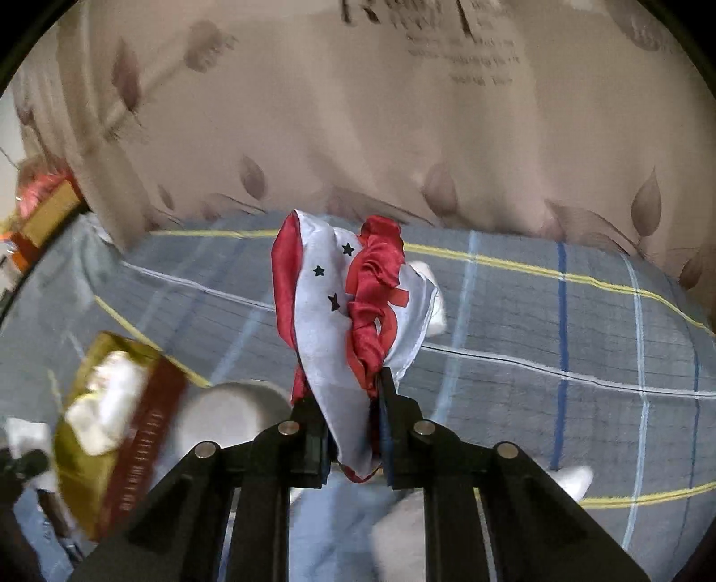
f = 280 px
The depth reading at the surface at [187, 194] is 447 mm.
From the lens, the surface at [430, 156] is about 253 mm away.
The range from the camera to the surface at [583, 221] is 229 mm.
